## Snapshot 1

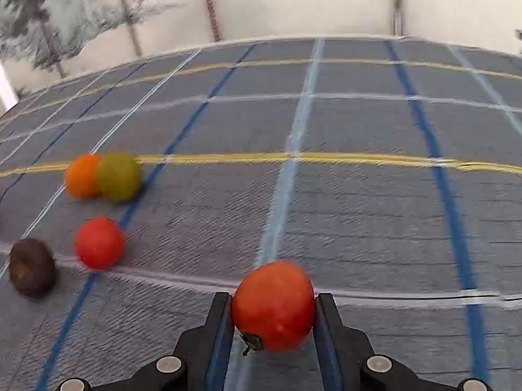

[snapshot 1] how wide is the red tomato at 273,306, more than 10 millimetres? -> Yes.
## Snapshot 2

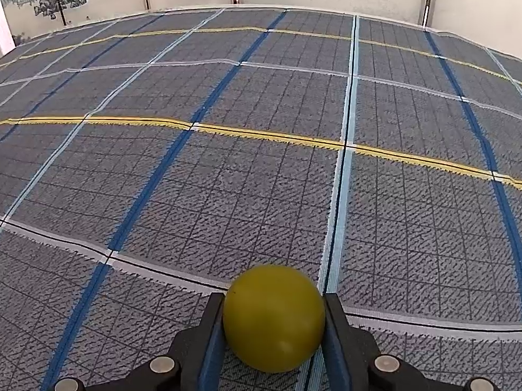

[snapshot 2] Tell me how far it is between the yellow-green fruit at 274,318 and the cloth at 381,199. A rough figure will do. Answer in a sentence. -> A straight line from the yellow-green fruit at 274,318 to the cloth at 381,199 would be 101 millimetres long.
